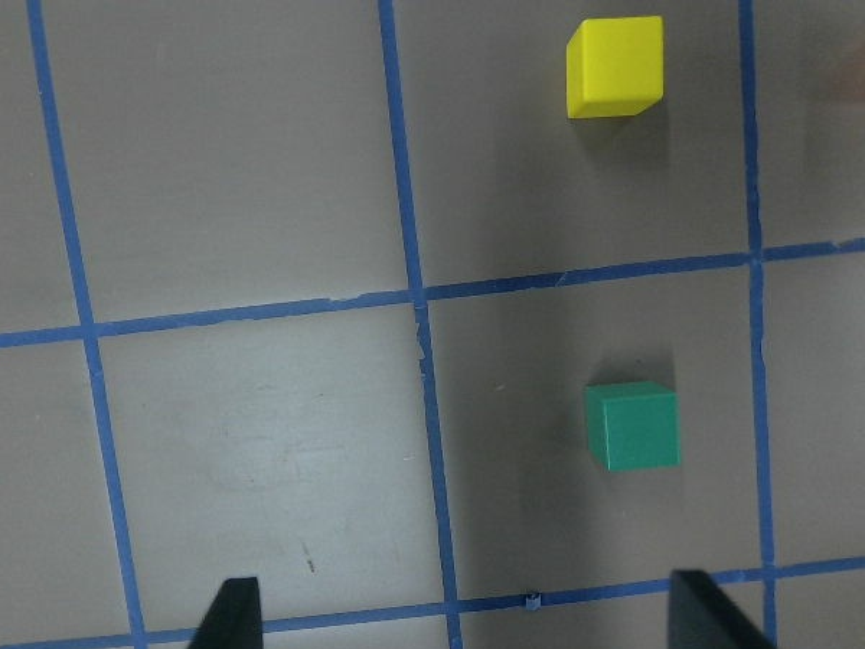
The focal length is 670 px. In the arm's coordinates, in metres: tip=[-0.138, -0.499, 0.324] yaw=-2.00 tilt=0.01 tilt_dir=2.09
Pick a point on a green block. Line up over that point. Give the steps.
Green block: at (632, 417)
Going straight down, the gripper lands at: (428, 374)
Gap right in the image: about 0.133 m
Gap up in the image: about -0.022 m
Image right, in the arm's axes = (cos(yaw), sin(yaw)) = (cos(-2.00), sin(-2.00)) = (-0.416, -0.909)
Image up, in the arm's axes = (-sin(yaw), cos(yaw)) = (0.909, -0.416)
Move = gap right * image right + gap up * image up = 0.133 * (-0.416, -0.909) + (-0.022) * (0.909, -0.416) = (-0.075, -0.112) m
Target = tip + move = (-0.138, -0.499) + (-0.075, -0.112) = (-0.213, -0.611) m
Length of the move = sqrt((-0.075)^2 + (-0.112)^2) = 0.135 m
Lined up already (within 0.02 m)? 0.135 >= 0.02, so no
